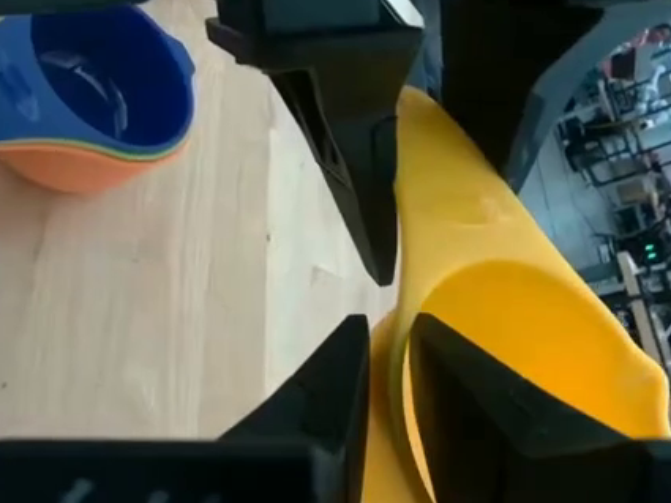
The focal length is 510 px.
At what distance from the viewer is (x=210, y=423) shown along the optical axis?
270 mm

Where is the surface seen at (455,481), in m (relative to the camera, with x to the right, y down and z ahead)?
(0.018, 0.034, 0.076)

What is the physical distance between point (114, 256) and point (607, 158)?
4.501 metres

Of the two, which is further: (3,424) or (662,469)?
(3,424)

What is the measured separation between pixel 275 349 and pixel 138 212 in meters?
0.120

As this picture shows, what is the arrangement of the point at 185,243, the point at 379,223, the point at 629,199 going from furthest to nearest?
the point at 629,199 → the point at 185,243 → the point at 379,223

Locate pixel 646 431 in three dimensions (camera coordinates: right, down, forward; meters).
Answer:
(0.071, 0.041, 0.117)

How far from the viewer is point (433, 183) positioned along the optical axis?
0.123m

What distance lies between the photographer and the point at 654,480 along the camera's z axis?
0.117 feet

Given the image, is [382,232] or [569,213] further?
[569,213]

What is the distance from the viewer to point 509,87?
0.419 feet

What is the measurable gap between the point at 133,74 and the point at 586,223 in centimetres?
431.2

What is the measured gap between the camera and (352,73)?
95mm

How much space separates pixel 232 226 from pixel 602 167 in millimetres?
4386

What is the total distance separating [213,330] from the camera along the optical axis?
0.948 ft

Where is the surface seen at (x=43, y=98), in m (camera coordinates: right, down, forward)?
(-0.103, -0.054, 0.179)

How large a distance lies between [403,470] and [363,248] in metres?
0.057

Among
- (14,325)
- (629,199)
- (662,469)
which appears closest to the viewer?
(662,469)

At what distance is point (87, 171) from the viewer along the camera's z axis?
0.703 feet

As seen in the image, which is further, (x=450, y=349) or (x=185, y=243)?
(x=185, y=243)

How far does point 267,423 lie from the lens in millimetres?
62

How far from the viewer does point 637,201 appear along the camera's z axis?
3.898 m

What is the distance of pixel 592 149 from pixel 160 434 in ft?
14.953
